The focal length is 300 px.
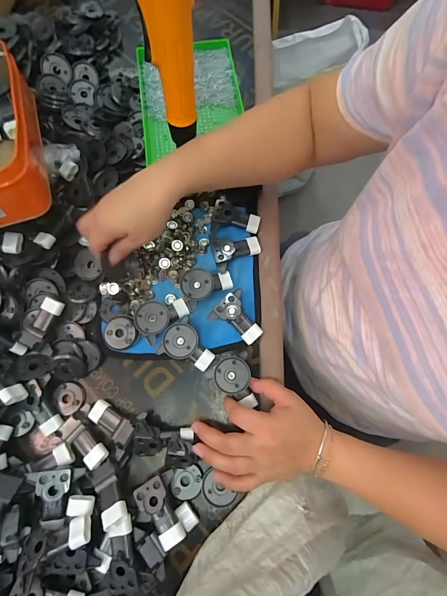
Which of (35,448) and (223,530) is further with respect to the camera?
(35,448)

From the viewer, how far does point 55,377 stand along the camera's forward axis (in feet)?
1.21

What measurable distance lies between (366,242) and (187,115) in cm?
22.4

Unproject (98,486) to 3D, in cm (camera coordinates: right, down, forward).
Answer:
(-13.7, 20.8, 32.8)

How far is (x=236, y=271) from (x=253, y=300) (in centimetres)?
4.6

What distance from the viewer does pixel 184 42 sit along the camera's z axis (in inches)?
10.28

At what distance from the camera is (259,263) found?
412mm

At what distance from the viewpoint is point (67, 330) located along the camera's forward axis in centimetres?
39.1

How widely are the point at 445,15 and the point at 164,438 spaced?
1.429 ft

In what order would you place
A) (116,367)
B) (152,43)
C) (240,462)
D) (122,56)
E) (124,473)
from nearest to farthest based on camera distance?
(152,43), (240,462), (124,473), (116,367), (122,56)

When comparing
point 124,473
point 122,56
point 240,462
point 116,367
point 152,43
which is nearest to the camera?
point 152,43

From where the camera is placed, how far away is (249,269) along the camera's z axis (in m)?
0.41

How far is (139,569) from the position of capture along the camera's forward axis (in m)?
0.30

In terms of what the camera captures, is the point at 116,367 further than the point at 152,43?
Yes

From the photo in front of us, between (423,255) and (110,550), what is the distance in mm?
421

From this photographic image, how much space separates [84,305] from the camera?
0.39 m

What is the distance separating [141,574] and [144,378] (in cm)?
19.5

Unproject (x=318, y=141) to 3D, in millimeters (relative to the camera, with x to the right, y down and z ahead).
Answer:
(105, -172, 335)

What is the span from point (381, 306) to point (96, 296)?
340 mm

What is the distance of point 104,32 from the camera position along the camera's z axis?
1.802 ft

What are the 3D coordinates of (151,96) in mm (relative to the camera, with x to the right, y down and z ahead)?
(-112, -313, 476)

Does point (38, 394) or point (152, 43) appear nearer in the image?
point (152, 43)

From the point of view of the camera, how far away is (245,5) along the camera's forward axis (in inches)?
22.34
